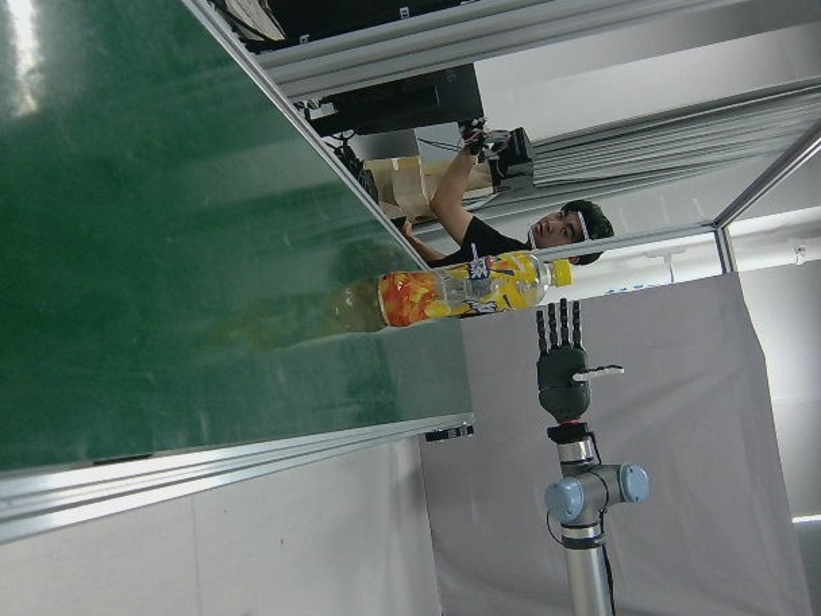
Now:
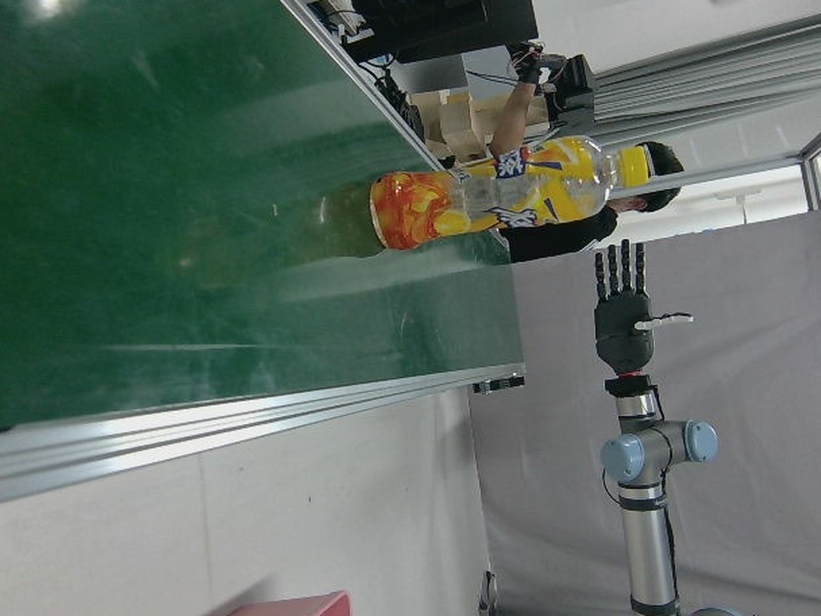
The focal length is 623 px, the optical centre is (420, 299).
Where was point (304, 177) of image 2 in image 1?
[310, 259]
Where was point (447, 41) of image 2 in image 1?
[402, 118]
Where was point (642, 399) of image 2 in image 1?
[580, 445]
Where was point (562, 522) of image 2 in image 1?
[509, 566]
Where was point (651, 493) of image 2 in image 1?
[591, 532]
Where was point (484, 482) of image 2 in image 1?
[434, 530]
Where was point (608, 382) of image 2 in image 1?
[550, 430]
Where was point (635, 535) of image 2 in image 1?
[577, 572]
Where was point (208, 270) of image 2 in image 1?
[256, 338]
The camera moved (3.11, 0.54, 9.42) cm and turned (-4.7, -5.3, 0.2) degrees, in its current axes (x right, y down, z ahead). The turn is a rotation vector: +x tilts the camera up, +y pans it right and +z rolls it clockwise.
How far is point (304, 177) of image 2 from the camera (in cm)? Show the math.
In image 1: (310, 259)
Lens distortion: small
Without the rotation = (310, 259) rotated by (4.7, 5.3, -0.2) degrees = (368, 208)
Disparity in x = 368 − 304 = 64 px
Pixels from centre = 368 − 420 = -52 px
Depth = (focal length × move right − pixels from centre × move ahead) / disparity = (623 × 3.11 − (-52) × 9.42) / 64 = (1937.53 − (-489.84)) / 64 = 2427.37 / 64 = 37.9 cm
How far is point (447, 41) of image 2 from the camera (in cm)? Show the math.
In image 1: (402, 118)
Lens distortion: small
Without the rotation = (402, 118) rotated by (4.7, 5.3, -0.2) degrees = (459, 61)
Disparity in y = 61 − 41 = 20 px
Pixels from centre = 61 − 299 = -238 px
Depth = (focal length × move down − pixels from centre × move ahead) / disparity = (623 × 0.54 − (-238) × 9.42) / 20 = (336.42 − (-2241.96)) / 20 = 2578.38 / 20 = 128.9 cm
